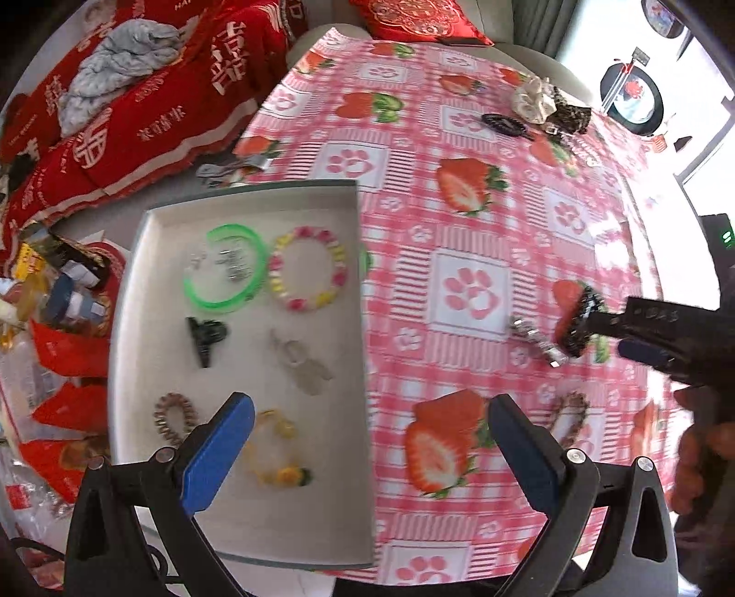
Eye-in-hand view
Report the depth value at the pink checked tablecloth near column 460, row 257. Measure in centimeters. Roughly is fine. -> 23 cm
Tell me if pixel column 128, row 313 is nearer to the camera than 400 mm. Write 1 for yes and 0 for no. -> 1
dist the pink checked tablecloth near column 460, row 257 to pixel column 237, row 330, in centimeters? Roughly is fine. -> 19 cm
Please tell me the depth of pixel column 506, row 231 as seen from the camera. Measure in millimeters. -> 242 mm
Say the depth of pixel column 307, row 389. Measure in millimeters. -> 193 mm
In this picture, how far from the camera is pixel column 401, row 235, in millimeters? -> 238 mm
